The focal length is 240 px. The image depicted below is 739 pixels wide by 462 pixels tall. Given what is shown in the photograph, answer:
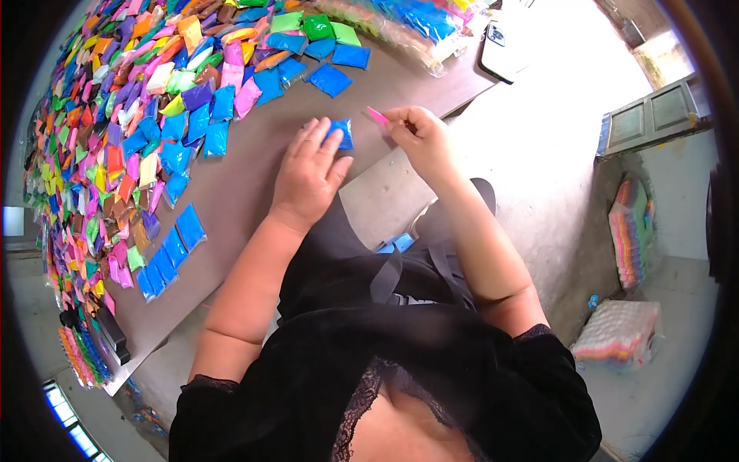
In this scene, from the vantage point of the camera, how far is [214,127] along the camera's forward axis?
0.320 metres

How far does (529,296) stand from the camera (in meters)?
0.258

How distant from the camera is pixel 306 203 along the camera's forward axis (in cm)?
28.9

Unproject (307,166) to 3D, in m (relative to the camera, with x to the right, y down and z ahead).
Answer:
(-0.072, -0.071, 0.281)

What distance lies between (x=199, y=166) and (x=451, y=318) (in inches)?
18.68

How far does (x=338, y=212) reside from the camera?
0.547m

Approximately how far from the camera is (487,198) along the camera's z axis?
1.721 ft

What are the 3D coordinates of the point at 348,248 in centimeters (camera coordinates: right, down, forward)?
(-3.3, 4.8, 44.4)

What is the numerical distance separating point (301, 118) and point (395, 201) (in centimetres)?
71.4

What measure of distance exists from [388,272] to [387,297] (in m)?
0.038

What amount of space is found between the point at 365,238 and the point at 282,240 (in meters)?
0.688

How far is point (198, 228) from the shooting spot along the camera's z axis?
331mm

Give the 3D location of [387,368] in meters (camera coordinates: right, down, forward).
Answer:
(0.019, 0.127, 0.179)

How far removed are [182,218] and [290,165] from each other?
0.251 metres

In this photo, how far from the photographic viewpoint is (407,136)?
0.939 feet

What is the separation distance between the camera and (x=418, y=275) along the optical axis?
371mm

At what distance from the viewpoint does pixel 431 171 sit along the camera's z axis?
0.281 m
